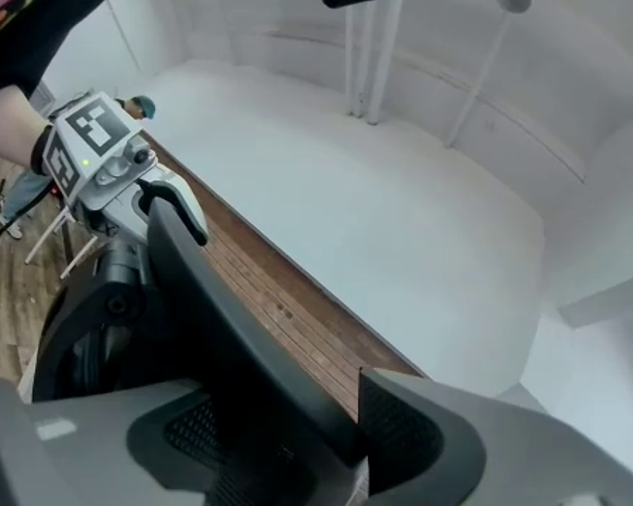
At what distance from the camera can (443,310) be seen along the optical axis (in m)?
1.036

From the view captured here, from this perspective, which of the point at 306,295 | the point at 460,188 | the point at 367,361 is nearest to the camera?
the point at 367,361

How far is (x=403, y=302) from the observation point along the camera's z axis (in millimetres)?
1064

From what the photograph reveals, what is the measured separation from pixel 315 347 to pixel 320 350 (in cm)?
3.4

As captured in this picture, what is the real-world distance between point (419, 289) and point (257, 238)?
3.381ft

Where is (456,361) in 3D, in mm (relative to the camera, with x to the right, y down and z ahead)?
(730, 548, 918)

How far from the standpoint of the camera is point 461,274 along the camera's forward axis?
44.25 inches

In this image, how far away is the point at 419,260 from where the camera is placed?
1165 millimetres

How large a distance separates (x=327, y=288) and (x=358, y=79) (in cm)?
163.1

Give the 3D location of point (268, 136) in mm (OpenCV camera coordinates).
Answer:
(-395, -999, 1666)

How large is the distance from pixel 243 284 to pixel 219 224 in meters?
0.501

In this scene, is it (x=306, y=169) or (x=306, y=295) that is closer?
(x=306, y=295)

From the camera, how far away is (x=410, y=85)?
4.803 feet

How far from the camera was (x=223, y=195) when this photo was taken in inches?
55.27

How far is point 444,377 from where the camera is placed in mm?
889

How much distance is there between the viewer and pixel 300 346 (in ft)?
3.537

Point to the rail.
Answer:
[219,317]

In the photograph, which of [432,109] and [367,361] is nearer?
[367,361]
